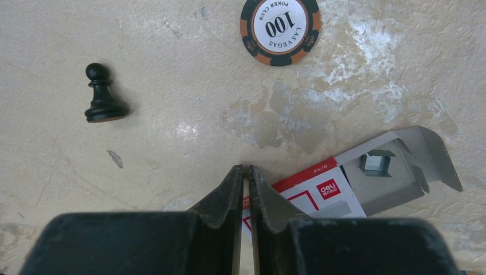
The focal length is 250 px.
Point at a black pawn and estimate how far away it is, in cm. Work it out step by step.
Location: (102, 95)
Edge pixels: (105, 67), (105, 121)
Size in pixels = 121 − 67 = 54 px
Actual size ≈ 3.1 cm
Depth = focal length × actual size ÷ size in pixels = 250 × 3.1 ÷ 54 = 14.4 cm
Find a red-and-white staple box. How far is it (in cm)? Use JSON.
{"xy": [337, 192], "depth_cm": 13.4}
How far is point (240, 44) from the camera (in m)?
0.131
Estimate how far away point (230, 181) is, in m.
0.115
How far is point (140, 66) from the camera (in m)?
0.142
